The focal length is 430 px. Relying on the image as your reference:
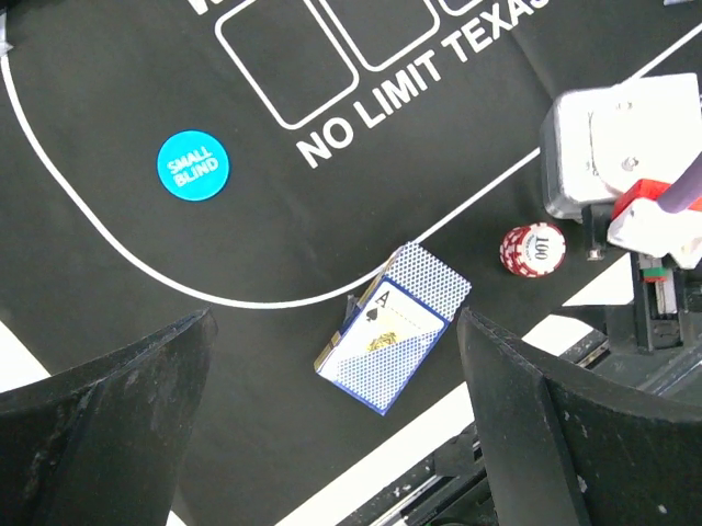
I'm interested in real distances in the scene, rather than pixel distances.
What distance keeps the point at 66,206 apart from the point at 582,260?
412 millimetres

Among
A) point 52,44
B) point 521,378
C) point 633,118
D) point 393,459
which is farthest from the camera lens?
point 393,459

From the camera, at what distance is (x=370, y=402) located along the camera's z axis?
330 millimetres

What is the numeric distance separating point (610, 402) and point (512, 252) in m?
0.282

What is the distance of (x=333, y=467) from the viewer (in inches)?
13.90

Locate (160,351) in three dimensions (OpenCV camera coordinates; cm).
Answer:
(-4.9, 2.1, 10.8)

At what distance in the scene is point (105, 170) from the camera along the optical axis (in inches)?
12.09

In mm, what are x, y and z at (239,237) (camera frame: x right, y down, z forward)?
(-86, -23, 325)

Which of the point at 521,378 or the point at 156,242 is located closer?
the point at 521,378

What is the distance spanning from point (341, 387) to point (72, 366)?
0.200 meters

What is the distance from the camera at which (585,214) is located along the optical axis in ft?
0.485

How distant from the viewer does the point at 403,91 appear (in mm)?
334

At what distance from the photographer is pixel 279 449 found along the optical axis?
0.345 metres

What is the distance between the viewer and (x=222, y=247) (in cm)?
32.4

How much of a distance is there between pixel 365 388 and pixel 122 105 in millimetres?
273

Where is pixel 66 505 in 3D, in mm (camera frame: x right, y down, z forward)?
(-48, 40, 71)

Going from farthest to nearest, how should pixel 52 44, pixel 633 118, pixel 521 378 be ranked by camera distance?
pixel 52 44, pixel 633 118, pixel 521 378

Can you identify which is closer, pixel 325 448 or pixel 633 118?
pixel 633 118

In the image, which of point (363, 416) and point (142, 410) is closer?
point (142, 410)

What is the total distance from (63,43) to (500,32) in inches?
12.79

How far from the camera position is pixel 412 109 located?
33.6 centimetres

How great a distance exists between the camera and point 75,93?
0.982 feet

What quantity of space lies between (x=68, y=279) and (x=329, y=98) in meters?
0.235
